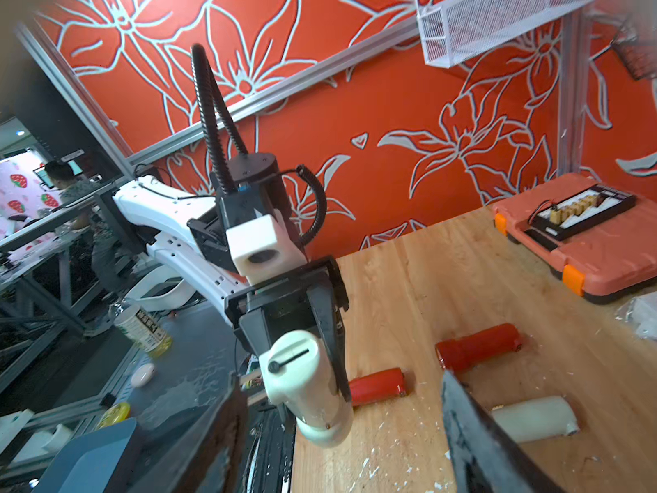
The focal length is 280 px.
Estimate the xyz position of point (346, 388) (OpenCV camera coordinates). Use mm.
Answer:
(13, 90, 191)

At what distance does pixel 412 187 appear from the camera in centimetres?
73.8

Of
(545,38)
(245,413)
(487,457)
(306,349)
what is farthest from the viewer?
(545,38)

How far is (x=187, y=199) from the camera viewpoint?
414mm

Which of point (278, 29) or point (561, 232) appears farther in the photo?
point (278, 29)

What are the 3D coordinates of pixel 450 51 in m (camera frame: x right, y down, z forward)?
(0.210, -0.312, 0.456)

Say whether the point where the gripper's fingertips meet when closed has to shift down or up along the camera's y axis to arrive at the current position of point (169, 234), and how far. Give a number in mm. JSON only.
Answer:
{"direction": "up", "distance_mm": 67}

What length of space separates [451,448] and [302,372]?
0.272 feet

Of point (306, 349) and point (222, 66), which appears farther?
point (222, 66)

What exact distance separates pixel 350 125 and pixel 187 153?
412mm

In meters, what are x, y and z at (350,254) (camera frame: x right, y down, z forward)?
(0.068, 0.020, 0.845)

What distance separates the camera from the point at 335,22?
56.3 centimetres

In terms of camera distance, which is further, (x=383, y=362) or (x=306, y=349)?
(x=383, y=362)

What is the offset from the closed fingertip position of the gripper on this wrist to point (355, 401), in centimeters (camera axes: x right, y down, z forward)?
(3.8, 17.5, 33.7)

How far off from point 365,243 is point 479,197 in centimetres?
34.0

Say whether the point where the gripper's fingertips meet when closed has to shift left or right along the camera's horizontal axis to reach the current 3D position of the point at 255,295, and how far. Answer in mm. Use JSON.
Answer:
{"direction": "left", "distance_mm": 65}

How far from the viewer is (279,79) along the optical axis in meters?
0.615

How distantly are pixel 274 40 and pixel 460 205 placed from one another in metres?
0.598

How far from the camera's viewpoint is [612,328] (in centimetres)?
37.9

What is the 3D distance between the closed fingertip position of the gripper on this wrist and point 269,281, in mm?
156

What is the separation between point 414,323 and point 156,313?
0.852m

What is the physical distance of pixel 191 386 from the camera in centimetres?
64.1

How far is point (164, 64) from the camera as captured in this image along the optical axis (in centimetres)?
60.6

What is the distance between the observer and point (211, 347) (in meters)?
0.720

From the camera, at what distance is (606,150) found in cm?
58.3

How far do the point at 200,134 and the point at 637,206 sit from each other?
87.5 centimetres

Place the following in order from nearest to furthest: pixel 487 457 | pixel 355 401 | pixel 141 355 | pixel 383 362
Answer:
pixel 487 457
pixel 355 401
pixel 383 362
pixel 141 355
